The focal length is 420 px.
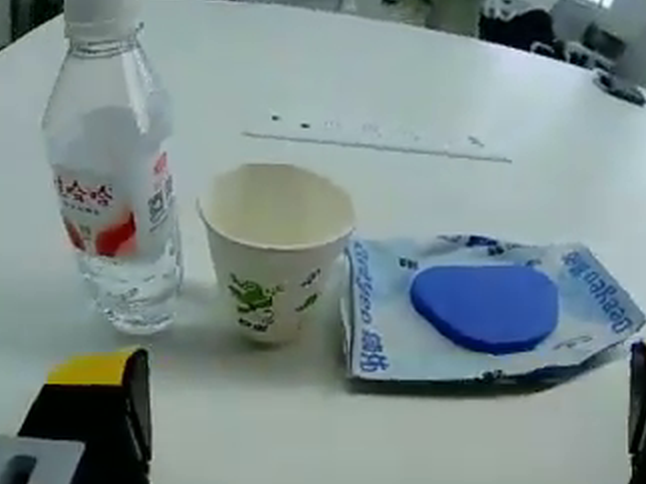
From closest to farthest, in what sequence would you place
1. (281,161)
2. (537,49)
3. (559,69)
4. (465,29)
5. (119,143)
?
(119,143), (281,161), (559,69), (537,49), (465,29)

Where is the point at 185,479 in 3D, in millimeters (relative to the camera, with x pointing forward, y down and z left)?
(170, 113, 67)

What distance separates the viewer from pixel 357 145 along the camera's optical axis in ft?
1.367

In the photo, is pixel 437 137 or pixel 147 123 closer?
pixel 147 123

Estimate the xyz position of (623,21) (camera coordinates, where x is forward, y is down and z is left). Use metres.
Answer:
(2.074, -1.468, -2.056)

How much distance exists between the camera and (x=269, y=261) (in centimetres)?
18.3

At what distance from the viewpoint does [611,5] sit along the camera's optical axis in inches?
84.60

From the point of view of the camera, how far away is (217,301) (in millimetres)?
253

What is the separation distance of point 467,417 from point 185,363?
156 mm

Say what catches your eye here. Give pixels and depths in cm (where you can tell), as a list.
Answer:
- white table (537, 111): 58.9 cm
- water bottle (113, 161)
- blue-and-white packet (393, 337): 24.1 cm
- paper cup (275, 251): 17.9 cm

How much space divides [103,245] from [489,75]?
728mm

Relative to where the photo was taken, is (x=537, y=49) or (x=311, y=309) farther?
(x=537, y=49)

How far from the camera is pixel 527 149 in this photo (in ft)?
1.563

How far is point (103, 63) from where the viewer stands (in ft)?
0.443

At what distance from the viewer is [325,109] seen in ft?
1.532

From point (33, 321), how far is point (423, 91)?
1.781ft

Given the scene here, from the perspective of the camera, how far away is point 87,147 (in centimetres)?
14.4

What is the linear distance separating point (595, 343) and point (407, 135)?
0.299 m
